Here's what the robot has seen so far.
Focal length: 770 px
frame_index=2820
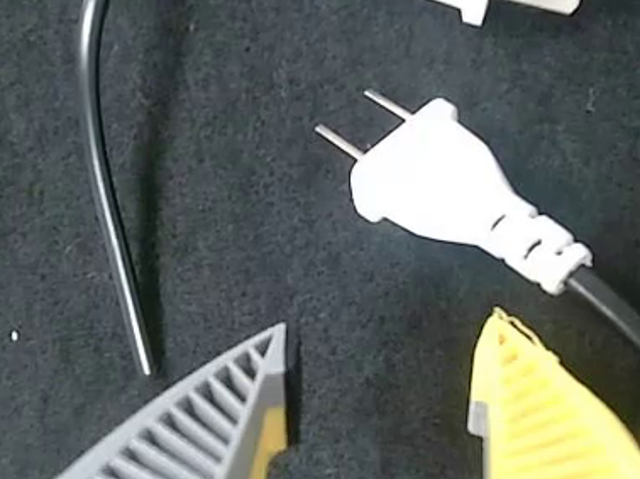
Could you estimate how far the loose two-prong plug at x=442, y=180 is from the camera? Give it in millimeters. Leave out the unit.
130

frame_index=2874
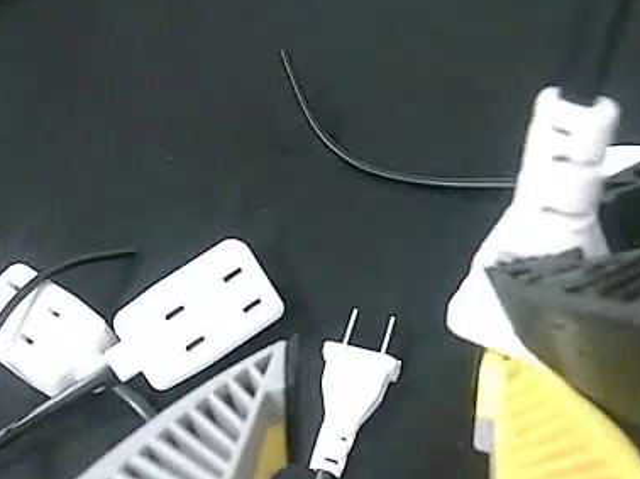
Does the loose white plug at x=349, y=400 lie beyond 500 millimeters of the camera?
No

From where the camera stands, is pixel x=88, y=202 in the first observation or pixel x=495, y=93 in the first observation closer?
pixel x=495, y=93 in the first observation

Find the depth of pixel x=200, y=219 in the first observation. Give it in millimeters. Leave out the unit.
163

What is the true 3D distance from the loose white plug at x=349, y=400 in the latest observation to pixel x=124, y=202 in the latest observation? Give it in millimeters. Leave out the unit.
134

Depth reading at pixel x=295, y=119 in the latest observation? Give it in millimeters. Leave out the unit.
329

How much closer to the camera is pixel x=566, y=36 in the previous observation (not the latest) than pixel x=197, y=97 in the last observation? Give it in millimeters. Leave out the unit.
208

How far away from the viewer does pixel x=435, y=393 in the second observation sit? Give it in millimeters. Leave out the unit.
242

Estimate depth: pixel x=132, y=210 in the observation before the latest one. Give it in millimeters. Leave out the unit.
170

